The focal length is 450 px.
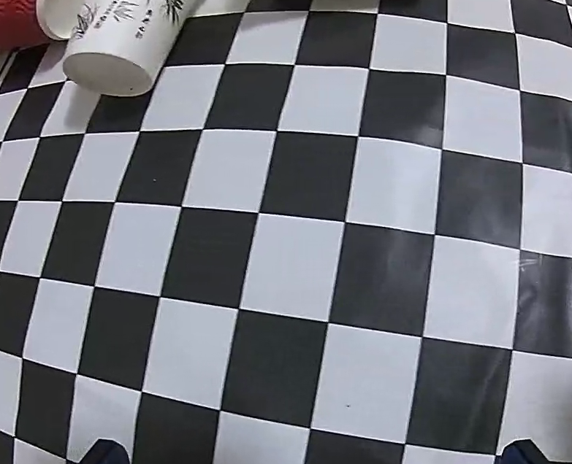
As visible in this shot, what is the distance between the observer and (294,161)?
7.96 inches

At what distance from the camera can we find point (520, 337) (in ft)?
0.520

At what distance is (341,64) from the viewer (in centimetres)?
21.6

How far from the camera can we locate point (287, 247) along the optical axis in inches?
7.44

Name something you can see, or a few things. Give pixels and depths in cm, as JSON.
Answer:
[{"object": "checkered tabletop", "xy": [345, 255], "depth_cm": 18.3}]

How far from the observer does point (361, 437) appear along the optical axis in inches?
6.21

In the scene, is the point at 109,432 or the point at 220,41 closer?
the point at 109,432

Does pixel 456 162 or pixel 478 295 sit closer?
pixel 478 295

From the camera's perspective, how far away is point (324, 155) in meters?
0.200

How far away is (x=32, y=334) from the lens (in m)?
0.201

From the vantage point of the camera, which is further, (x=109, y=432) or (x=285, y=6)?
(x=285, y=6)

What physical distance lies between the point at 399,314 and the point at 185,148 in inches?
5.05

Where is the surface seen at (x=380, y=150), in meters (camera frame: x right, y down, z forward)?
(0.041, -0.037, 0.196)

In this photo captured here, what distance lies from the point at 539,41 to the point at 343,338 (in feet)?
0.630

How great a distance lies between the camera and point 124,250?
0.204m

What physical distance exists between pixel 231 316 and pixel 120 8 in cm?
16.0

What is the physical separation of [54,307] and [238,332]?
0.329 ft

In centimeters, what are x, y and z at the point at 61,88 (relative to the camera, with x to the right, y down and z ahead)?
(-14.4, -9.8, 25.5)
